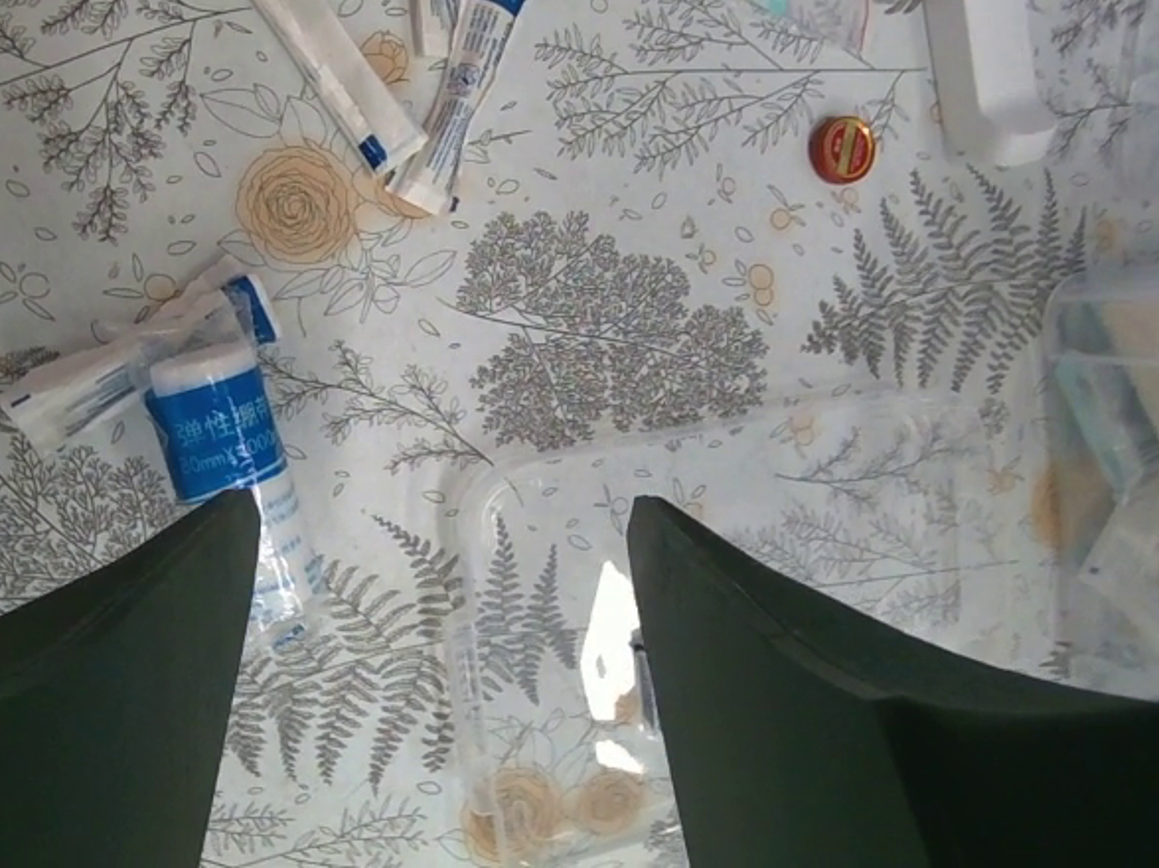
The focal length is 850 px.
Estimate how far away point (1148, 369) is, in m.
0.339
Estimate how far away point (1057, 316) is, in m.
0.364
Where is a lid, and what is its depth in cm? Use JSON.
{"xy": [828, 484], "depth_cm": 34.8}
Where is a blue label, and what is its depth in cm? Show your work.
Position in the image: (224, 452)
Opposite edges: (167, 450), (273, 420)
Size in pixels = √((273 - 167)² + (450 - 420)²) = 110 px
True size ≈ 3.1 cm
Distance = focal length × true size / size in pixels = 850 × 3.1 / 110 = 24.0 cm
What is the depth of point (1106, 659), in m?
0.403
